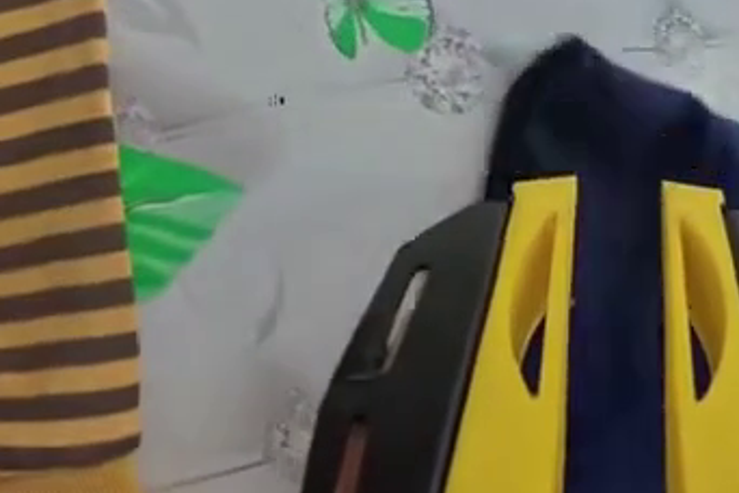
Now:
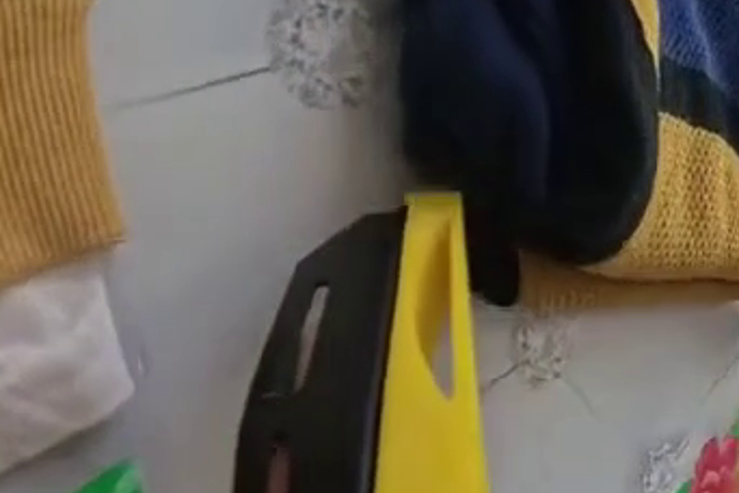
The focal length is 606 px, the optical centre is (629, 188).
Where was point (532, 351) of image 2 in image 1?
out of view
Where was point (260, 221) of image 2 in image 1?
out of view
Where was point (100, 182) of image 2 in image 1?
out of view
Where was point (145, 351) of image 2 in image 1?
out of view
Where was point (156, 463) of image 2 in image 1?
out of view
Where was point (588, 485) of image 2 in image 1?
out of view
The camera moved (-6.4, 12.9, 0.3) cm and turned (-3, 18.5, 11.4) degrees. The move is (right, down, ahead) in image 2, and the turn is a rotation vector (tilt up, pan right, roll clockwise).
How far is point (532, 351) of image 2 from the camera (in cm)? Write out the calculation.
Match in image 1: out of view, so can't triangulate
Depth by eye ≈ 18.3 cm
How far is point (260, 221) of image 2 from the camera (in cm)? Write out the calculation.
Match in image 1: out of view, so can't triangulate
Depth by eye ≈ 11.3 cm
